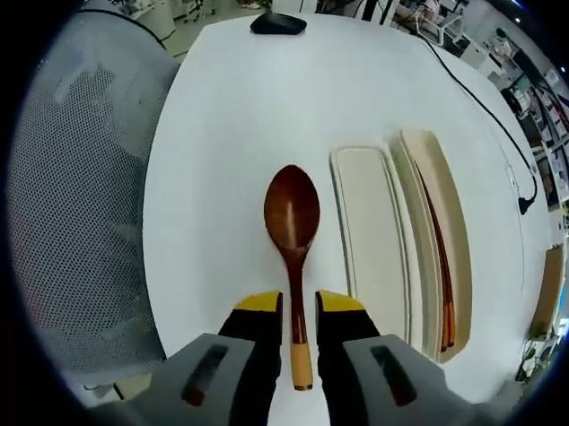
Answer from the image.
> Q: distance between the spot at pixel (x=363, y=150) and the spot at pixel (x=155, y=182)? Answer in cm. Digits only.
20.5
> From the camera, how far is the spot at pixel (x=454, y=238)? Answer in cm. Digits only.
12.7
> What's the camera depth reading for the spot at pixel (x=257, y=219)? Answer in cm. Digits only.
14.8
